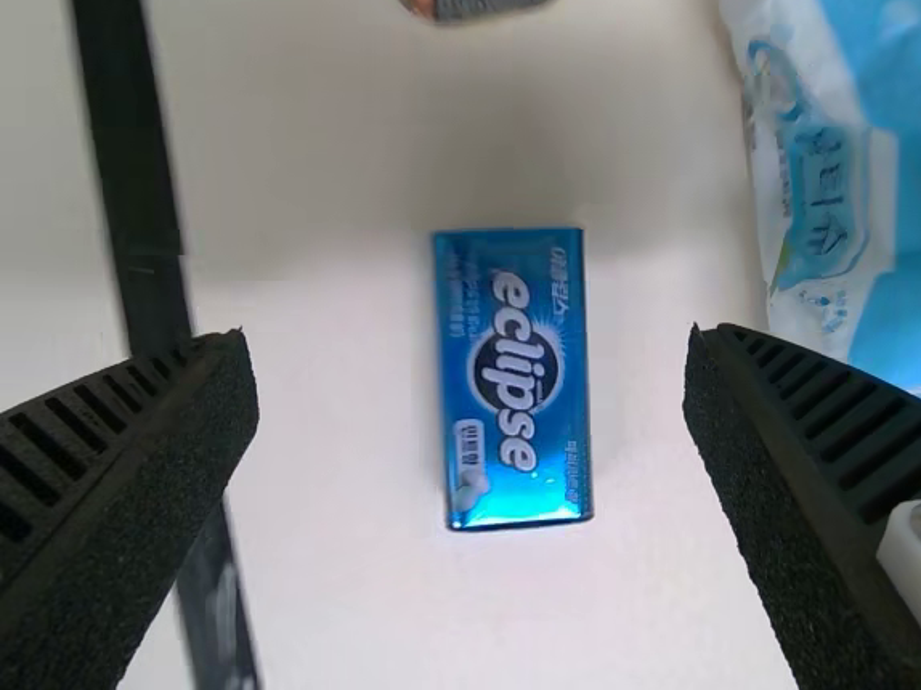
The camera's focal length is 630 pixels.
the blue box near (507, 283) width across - 1.5 inches
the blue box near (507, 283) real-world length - 3.0 inches
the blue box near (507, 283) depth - 6.3 inches
